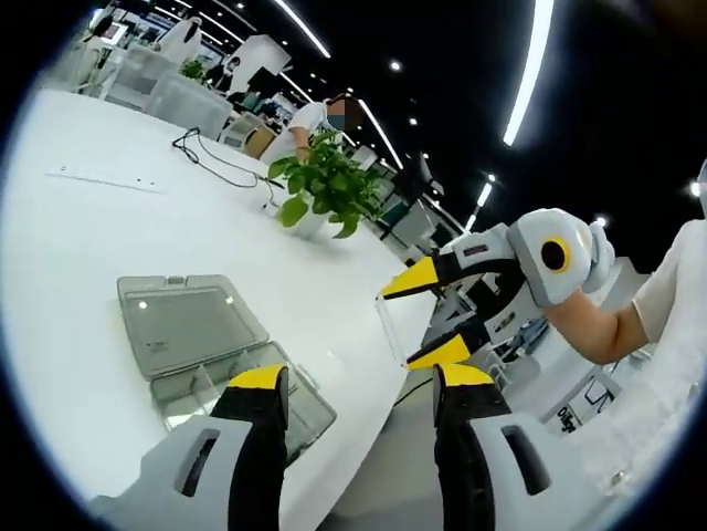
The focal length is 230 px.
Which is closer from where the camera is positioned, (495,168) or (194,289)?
(194,289)

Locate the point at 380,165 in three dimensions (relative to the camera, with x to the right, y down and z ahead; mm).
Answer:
(549, -2469, 5443)

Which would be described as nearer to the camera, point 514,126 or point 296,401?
point 296,401

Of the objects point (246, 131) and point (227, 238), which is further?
point (246, 131)

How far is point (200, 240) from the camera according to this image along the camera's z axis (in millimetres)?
332

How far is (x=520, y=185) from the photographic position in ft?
10.298

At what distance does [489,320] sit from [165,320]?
0.970 feet

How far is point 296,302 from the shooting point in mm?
421

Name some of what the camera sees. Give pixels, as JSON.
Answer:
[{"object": "clear divider", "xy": [388, 325]}]

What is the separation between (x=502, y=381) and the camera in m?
1.882

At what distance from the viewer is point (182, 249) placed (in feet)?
0.932

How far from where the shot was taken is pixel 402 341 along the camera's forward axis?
2.036 feet

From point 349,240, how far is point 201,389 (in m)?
0.977

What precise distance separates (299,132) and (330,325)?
134.1 centimetres

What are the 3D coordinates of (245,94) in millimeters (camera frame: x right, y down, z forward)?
(-1737, -2608, 2559)

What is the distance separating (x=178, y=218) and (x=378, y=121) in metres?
5.486

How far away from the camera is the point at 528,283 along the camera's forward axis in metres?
0.160

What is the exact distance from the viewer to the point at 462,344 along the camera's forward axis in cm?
15.0
